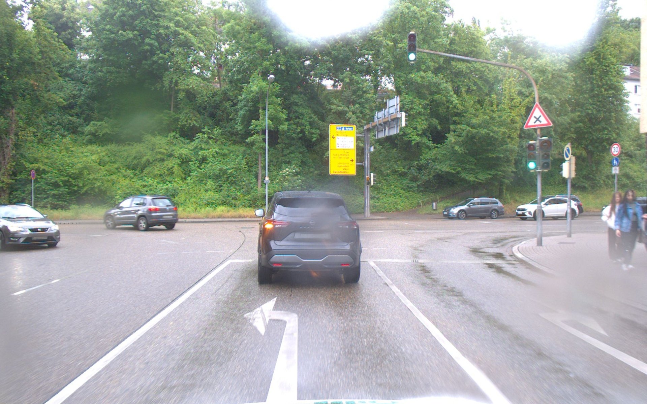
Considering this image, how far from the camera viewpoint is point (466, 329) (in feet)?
21.3

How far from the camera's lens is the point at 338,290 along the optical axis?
9006 millimetres

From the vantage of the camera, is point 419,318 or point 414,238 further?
point 414,238

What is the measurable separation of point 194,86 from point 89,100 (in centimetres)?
1559

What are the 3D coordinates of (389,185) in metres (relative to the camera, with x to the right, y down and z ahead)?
(5.32, -1.10, 47.61)

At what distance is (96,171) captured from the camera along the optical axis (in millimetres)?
40673

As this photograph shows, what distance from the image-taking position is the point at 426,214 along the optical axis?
144ft

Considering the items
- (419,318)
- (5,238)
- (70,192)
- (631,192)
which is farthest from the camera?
(70,192)

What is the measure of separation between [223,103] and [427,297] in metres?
49.6

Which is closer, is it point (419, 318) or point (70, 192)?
point (419, 318)

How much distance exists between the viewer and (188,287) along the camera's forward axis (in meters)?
9.53

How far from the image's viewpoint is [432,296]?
881 centimetres

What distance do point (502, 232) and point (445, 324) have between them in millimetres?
20172

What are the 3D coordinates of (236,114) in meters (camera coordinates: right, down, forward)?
(-8.35, -7.24, 49.16)

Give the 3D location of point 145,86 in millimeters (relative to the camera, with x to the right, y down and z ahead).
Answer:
(-17680, -10340, 52330)

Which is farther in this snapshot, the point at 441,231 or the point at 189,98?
the point at 189,98

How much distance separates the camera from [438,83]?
157ft

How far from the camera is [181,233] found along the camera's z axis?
25.2 m

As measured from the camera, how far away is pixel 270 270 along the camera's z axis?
28.5 ft

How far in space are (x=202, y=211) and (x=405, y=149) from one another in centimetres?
2055

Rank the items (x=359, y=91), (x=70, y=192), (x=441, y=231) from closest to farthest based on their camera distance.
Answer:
(x=441, y=231) → (x=70, y=192) → (x=359, y=91)

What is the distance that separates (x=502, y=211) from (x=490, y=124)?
7619mm

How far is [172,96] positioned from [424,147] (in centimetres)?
2546
